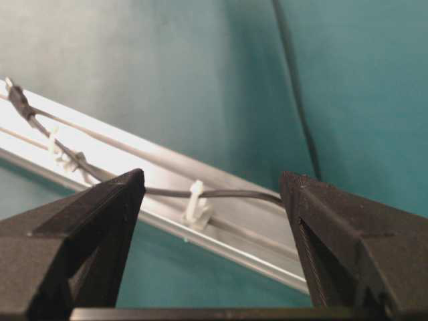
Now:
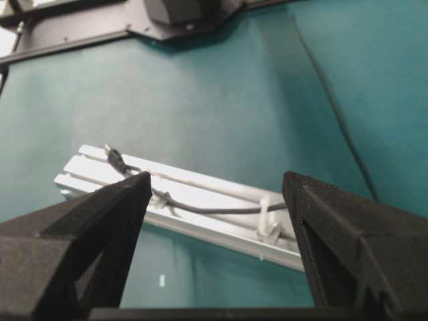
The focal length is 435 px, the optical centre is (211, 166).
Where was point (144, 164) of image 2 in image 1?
[54, 109]
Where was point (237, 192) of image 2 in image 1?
[165, 160]
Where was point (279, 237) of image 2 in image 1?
[208, 222]
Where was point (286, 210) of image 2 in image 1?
[220, 190]
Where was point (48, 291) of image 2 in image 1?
on the gripper
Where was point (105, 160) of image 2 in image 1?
[6, 98]
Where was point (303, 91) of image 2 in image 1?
[256, 34]
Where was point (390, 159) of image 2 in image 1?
[341, 134]
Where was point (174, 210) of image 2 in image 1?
[88, 176]
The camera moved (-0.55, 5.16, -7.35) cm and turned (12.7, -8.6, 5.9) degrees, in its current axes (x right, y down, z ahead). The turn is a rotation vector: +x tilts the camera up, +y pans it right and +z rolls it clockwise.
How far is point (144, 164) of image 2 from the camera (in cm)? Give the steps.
In image 1: (54, 109)
Lens distortion: small
Corrected for the turn = (54, 109) rotated by (-12.7, 8.6, -5.9) degrees = (125, 219)
Disparity in y = 219 - 164 = 55 px
Pixels from centre = 219 - 166 = 53 px
Depth = (focal length * move down - pixels from centre * move ahead) / disparity = (435 * 5.16 - 53 * (-7.35)) / 55 = (2244.6 - (-389.55)) / 55 = 2634.15 / 55 = 47.9 cm
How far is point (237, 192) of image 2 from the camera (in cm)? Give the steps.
In image 1: (165, 160)
Lens distortion: small
Corrected for the turn = (165, 160) rotated by (-12.7, 8.6, -5.9) degrees = (235, 259)
Disparity in y = 259 - 192 = 67 px
Pixels from centre = 259 - 166 = 93 px
Depth = (focal length * move down - pixels from centre * move ahead) / disparity = (435 * 5.16 - 93 * (-7.35)) / 67 = (2244.6 - (-683.55)) / 67 = 2928.15 / 67 = 43.7 cm
